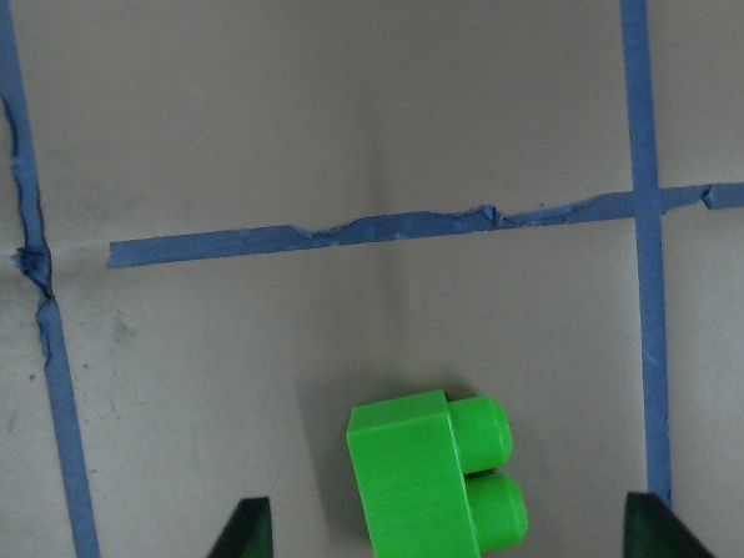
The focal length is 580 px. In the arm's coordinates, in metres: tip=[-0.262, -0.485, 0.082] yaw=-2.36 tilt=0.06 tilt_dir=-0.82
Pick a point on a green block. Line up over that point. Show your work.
Green block: at (433, 518)
Going straight down, the gripper lands at: (435, 455)
Offset right in the picture: about -0.002 m
Offset up in the picture: about -0.023 m
Picture right, in the arm's axes = (cos(yaw), sin(yaw)) = (cos(-2.36), sin(-2.36)) = (-0.710, -0.704)
Picture up, in the arm's axes = (-sin(yaw), cos(yaw)) = (0.704, -0.710)
Move = offset right * picture right + offset up * picture up = -0.002 * (-0.710, -0.704) + (-0.023) * (0.704, -0.710) = (-0.015, 0.018) m
Goal = tip + move = (-0.262, -0.485) + (-0.015, 0.018) = (-0.277, -0.467) m
Distance to move = sqrt((-0.015)^2 + 0.018^2) = 0.023 m
Lined up to begin with (within 0.02 m)? 0.023 >= 0.02, so no
